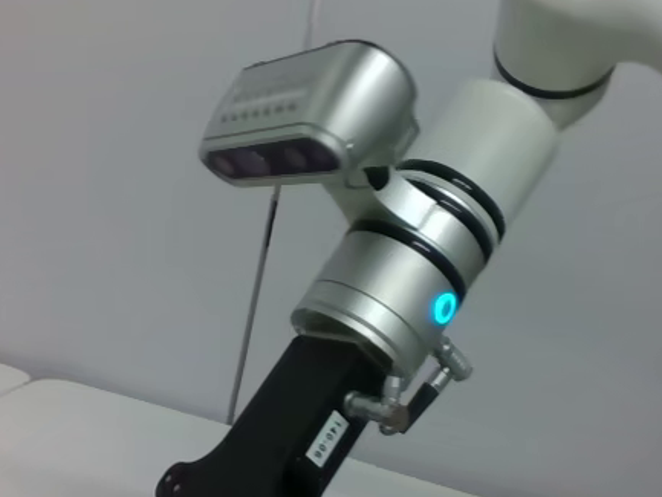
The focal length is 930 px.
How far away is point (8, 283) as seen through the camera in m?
0.83

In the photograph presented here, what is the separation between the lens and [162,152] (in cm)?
79.8

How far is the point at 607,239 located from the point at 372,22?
0.25 metres

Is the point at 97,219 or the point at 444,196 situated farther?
the point at 97,219

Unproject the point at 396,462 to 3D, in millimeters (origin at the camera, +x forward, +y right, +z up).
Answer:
(790, 56, -182)

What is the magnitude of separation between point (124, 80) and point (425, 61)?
254mm

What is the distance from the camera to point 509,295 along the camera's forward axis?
766 millimetres

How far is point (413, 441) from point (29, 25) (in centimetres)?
48.6

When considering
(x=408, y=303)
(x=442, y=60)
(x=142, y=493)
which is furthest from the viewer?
(x=442, y=60)

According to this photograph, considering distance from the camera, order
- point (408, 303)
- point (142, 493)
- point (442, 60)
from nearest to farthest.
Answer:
point (408, 303) → point (142, 493) → point (442, 60)

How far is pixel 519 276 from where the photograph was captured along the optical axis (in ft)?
2.50

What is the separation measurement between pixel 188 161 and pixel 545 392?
0.35 m

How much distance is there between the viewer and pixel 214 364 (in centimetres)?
80.8

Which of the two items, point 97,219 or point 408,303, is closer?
point 408,303

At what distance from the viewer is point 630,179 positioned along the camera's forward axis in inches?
29.33

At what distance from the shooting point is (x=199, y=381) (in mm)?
811

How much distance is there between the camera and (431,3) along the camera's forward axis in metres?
0.75

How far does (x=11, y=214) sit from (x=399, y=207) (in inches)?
20.99

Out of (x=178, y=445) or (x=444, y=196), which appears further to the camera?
(x=178, y=445)

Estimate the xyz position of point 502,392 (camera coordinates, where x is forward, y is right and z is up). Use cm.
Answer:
(77.2, 14.0, -11.8)

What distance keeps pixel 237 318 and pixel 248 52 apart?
0.22 m

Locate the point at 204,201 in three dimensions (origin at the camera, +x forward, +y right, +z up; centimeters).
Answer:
(79.7, -10.9, 4.1)

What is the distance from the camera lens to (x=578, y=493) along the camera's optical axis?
768 millimetres
